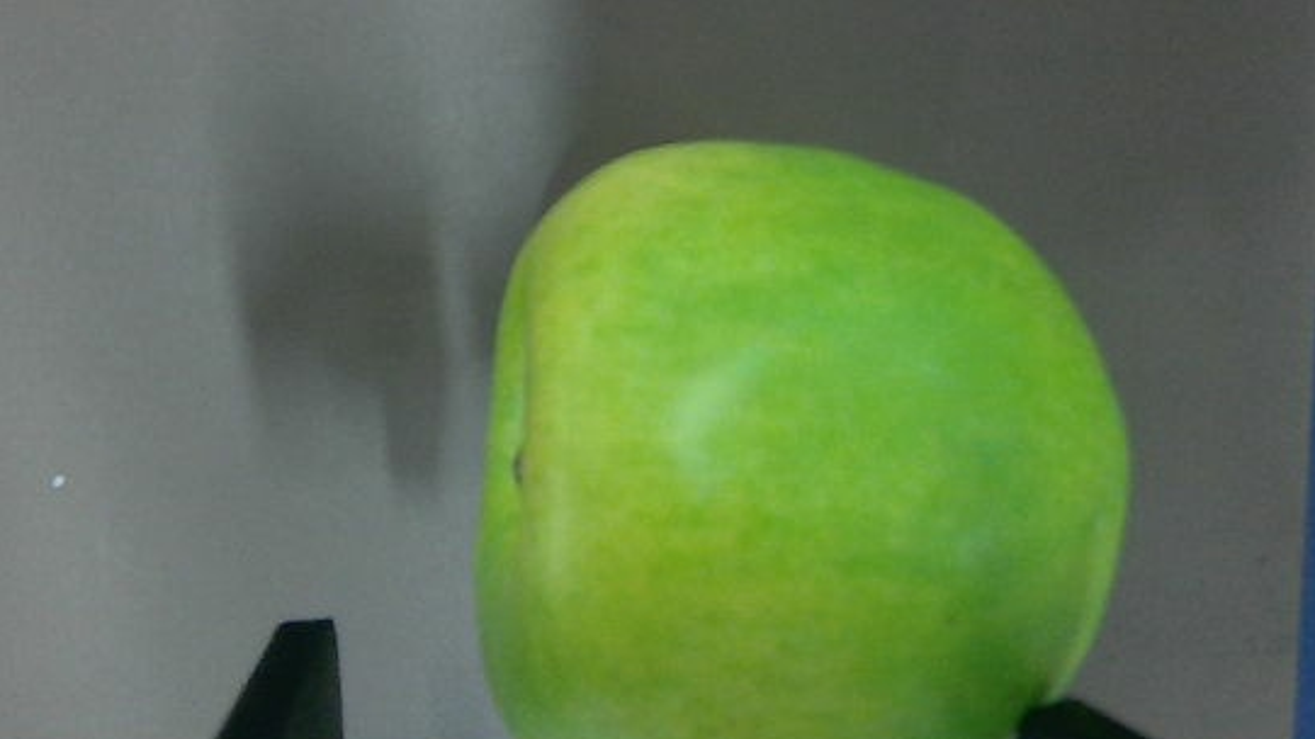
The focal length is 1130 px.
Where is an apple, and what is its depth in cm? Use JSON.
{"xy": [803, 475], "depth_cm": 13.4}
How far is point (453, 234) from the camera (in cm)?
17.7
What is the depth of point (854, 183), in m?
0.152
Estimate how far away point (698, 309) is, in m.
0.138
